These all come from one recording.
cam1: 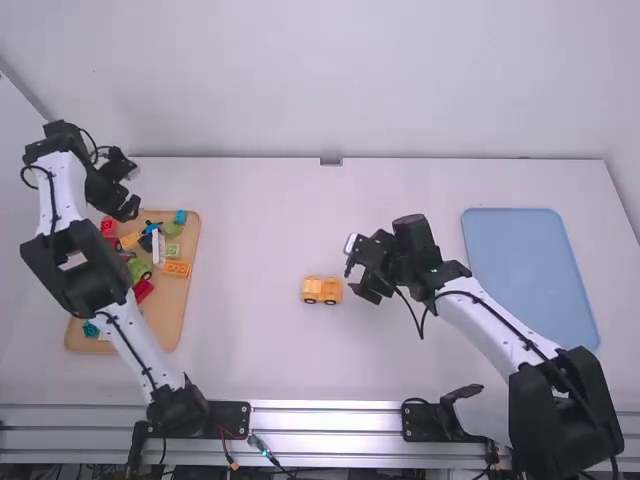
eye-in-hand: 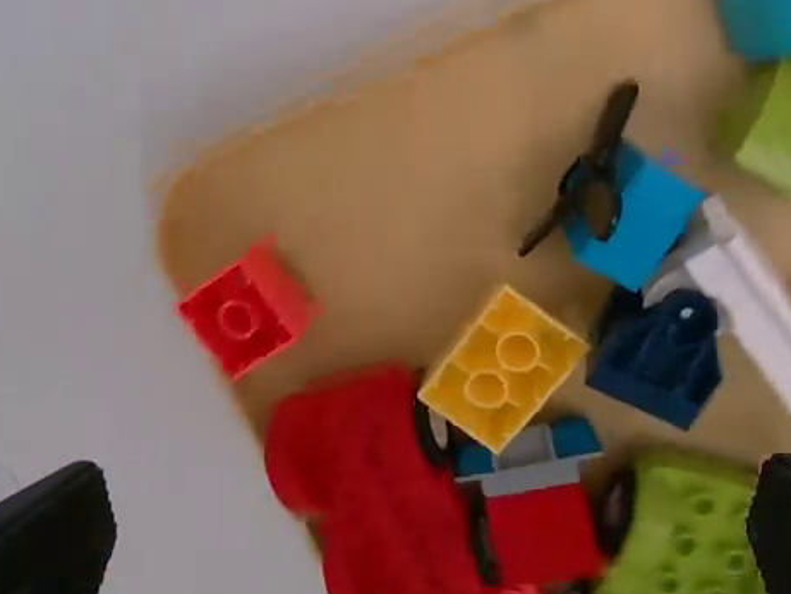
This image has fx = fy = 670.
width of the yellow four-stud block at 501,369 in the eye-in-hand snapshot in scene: 3.4 centimeters
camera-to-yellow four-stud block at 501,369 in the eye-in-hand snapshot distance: 21.2 centimeters
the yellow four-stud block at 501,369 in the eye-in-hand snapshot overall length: 4.7 centimeters
